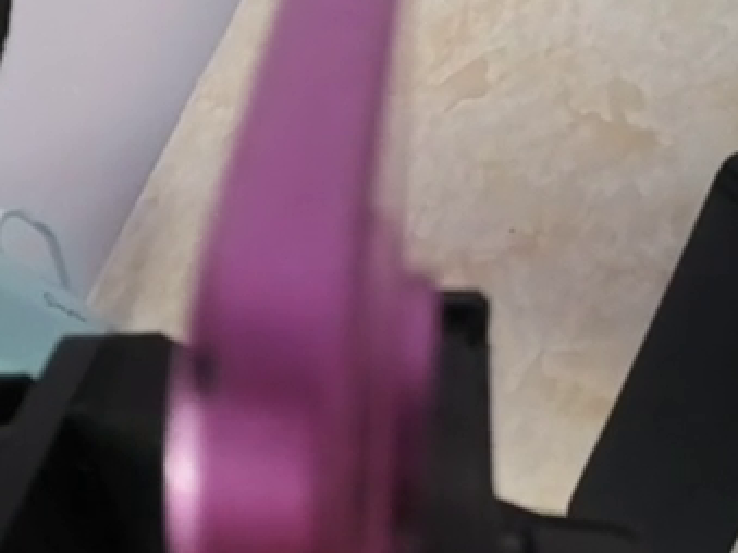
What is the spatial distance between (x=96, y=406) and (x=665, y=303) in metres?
0.26

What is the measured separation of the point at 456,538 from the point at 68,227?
0.77m

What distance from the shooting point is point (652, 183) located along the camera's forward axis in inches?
16.56

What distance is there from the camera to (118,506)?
172 millimetres

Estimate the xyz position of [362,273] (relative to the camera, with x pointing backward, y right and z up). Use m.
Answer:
(-0.051, 0.000, 0.000)

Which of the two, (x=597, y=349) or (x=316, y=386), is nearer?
(x=316, y=386)

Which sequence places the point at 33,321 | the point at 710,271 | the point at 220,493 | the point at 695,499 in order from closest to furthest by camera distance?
1. the point at 220,493
2. the point at 695,499
3. the point at 710,271
4. the point at 33,321

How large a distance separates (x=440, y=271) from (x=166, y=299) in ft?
0.85

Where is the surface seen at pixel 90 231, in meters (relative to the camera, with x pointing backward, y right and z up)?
(-0.838, -0.214, 0.034)

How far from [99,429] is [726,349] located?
0.798ft

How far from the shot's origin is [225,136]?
74.2cm

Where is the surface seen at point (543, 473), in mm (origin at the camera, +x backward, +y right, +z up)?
(-396, 63, -71)

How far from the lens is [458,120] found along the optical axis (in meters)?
0.54

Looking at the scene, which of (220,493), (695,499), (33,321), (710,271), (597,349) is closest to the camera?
(220,493)

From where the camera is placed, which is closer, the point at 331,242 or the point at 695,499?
the point at 331,242

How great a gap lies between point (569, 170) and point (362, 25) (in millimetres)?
406

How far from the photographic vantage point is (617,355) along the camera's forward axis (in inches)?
15.57

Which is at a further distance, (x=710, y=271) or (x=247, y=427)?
(x=710, y=271)

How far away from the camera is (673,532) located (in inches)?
13.14

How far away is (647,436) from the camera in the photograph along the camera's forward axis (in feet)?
1.18

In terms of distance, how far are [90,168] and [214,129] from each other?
0.13 m

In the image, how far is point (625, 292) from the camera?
0.41 m

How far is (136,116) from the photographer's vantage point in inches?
33.42
